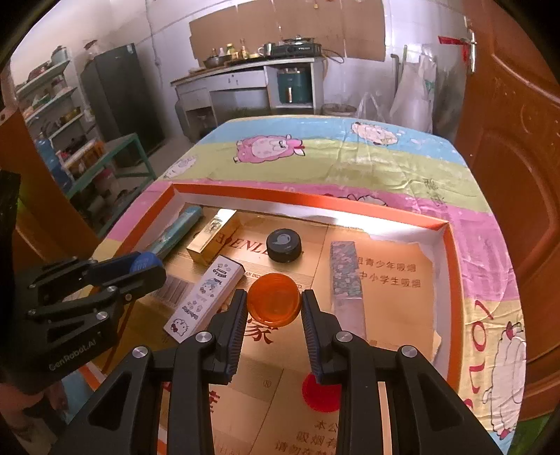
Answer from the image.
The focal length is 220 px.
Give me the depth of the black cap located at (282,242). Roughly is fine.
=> ~18 centimetres.
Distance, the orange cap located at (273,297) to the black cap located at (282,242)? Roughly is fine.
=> ~7 centimetres.
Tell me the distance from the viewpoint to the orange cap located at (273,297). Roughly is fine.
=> ~12 centimetres.
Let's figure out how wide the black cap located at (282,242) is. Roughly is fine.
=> ~3 centimetres.
